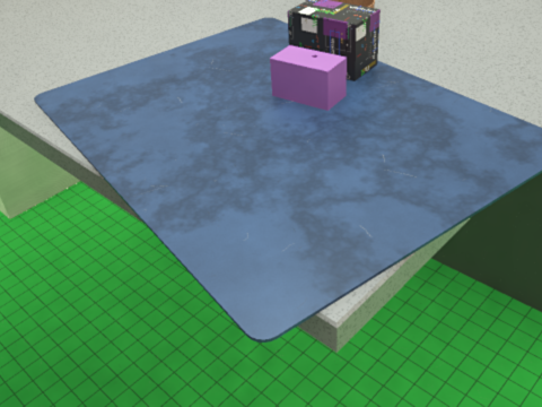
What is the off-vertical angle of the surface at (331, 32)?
0°.
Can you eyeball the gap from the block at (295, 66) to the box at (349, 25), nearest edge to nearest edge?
3.0 centimeters.
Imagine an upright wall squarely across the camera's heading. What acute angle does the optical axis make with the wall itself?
52°.
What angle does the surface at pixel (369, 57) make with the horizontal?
90°.
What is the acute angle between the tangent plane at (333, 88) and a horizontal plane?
90°.
